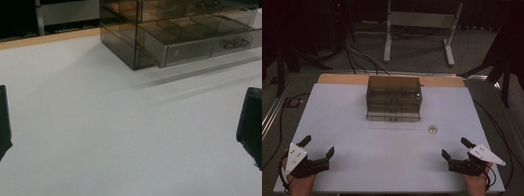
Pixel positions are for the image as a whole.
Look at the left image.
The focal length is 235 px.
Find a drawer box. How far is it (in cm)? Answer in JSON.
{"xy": [180, 16], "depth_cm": 34.1}
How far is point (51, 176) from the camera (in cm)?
20.3
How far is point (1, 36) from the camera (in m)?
1.70
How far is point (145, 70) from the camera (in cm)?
36.2
